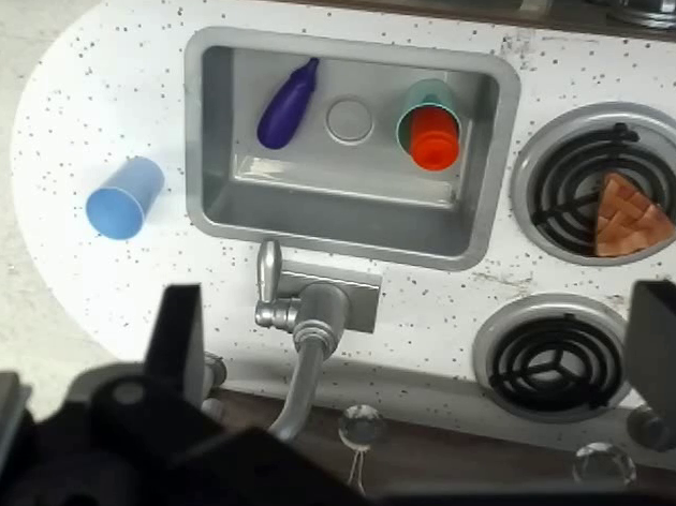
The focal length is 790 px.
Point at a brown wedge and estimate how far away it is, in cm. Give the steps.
Position in the image: (629, 218)
Edges: (633, 257), (638, 185)
Apparent size = √((638 - 633)² + (257 - 185)²) = 72 px
Real size ≈ 5.6 cm
Distance from the camera = focal length · real size / apparent size = 790 · 5.6 / 72 = 61.4 cm
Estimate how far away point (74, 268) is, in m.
0.757
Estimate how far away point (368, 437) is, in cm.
73.6
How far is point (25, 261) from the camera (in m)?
1.633
